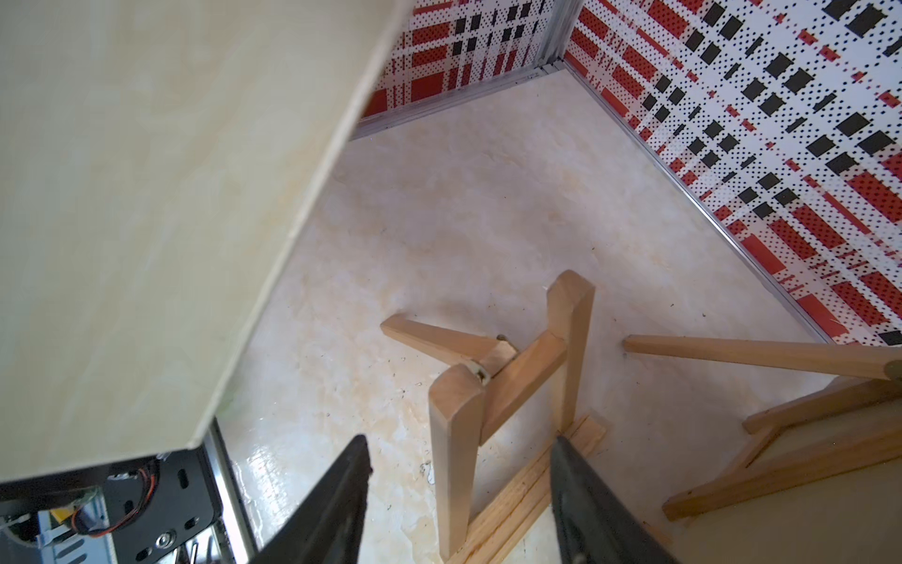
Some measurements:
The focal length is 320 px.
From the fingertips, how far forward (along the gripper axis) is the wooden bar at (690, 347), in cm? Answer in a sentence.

The wooden bar at (690, 347) lies ahead of the gripper tips, along the gripper axis, by 20.4 centimetres.

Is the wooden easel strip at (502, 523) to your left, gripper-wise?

No

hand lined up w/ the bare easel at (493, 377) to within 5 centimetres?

Yes

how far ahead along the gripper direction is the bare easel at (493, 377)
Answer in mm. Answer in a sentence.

Looking down the gripper's axis, the fingertips are behind the bare easel at (493, 377) by 56 millimetres.

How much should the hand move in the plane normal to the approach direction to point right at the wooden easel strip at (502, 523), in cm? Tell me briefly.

Move 4.1 centimetres to the right and 21.2 centimetres down.

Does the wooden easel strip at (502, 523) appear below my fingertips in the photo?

Yes.

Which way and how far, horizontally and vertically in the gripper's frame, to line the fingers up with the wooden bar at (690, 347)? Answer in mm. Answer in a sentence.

The gripper should go 245 millimetres to the right and 120 millimetres down.

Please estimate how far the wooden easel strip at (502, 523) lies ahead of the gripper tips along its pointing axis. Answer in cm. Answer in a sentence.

Along where the gripper points, the separation between its tips and the wooden easel strip at (502, 523) is 9.4 centimetres.

